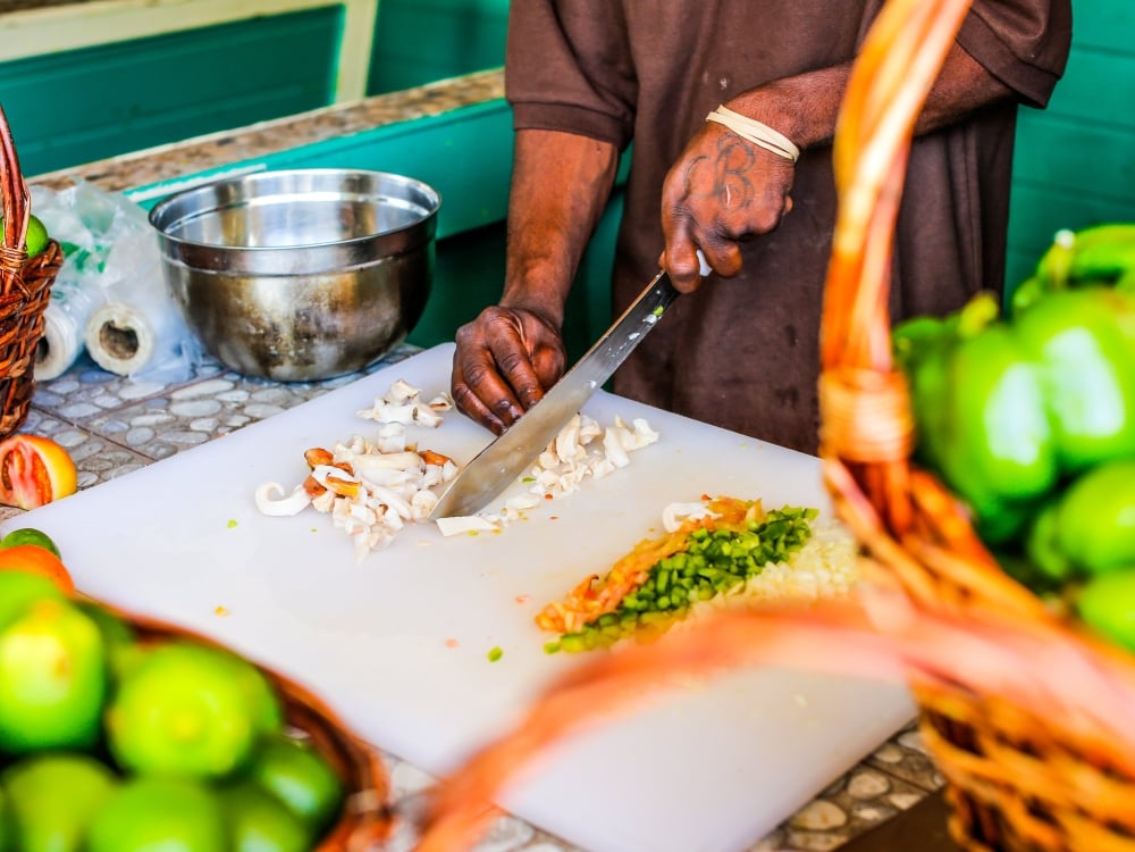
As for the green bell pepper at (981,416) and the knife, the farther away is the knife.
